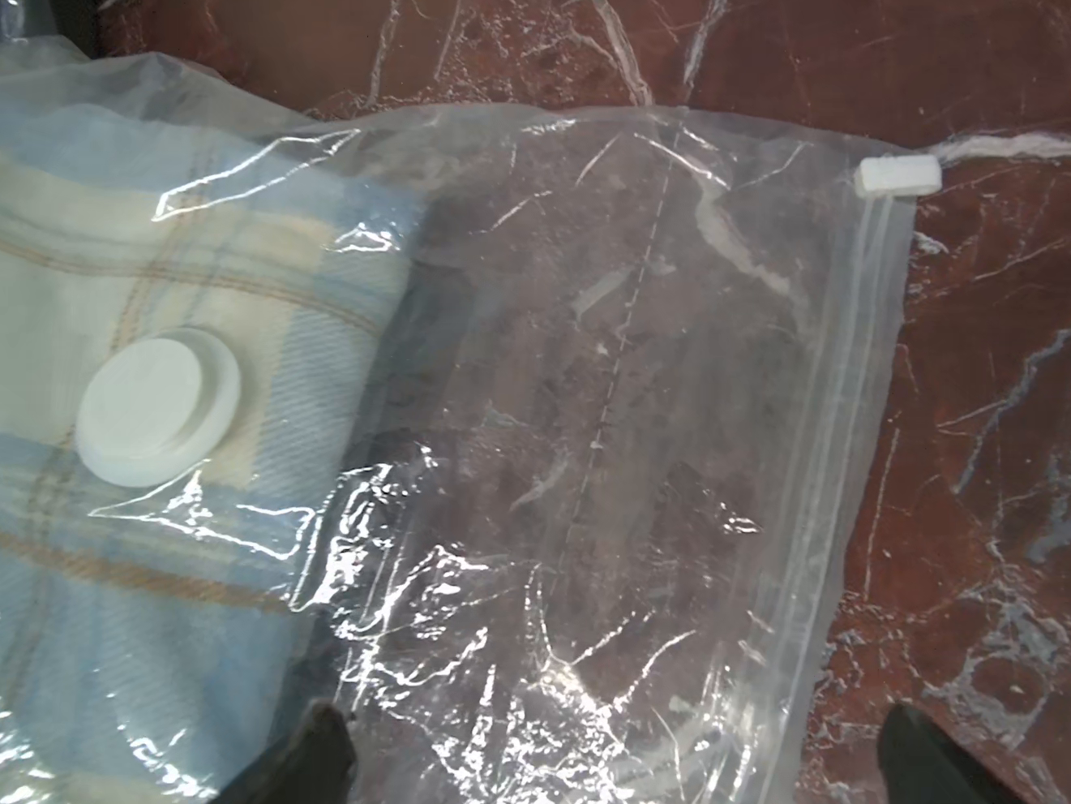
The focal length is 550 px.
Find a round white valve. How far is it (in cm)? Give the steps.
Location: (160, 397)
Endpoints: (119, 351), (194, 463)
Apparent size = √((194 - 119)² + (463 - 351)²) = 135 px
True size ≈ 4.4 cm
Depth = focal length × true size / apparent size = 550 × 4.4 / 135 = 17.9 cm
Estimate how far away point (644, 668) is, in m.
0.215
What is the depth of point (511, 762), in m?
0.221
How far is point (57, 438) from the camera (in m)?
0.187
